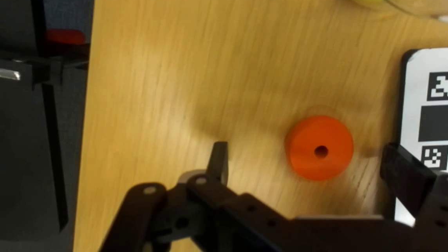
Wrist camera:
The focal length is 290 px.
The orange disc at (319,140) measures 3.6 centimetres across.
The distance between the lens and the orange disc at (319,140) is 15.4 centimetres.
